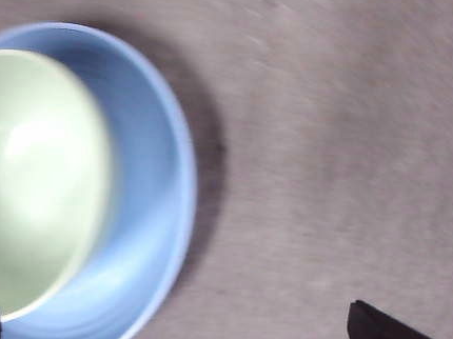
Measured against the claw, the blue plate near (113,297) lies left.
Along the tool axis, the blue plate sits beyond the tool tip by 136mm.
